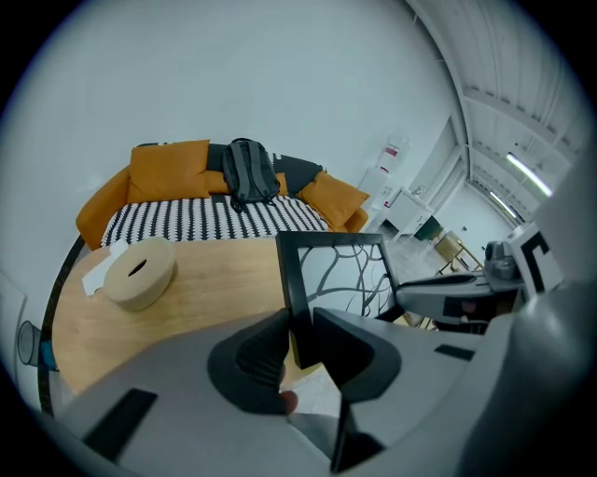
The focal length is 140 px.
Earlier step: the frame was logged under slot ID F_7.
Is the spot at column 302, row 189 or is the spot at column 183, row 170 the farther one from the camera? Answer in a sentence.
The farther one is the spot at column 302, row 189.

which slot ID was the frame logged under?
The frame was logged under slot ID F_7.

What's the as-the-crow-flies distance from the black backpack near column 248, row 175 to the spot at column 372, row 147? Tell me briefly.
Around 133.7cm, point to point.

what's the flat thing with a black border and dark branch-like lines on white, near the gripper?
It looks like a black picture frame with a branch pattern in it.

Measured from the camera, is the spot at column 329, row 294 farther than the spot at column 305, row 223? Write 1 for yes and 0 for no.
0

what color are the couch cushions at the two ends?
They're orange-mustard.

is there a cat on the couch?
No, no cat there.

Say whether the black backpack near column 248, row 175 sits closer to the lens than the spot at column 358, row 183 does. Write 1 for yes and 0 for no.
1

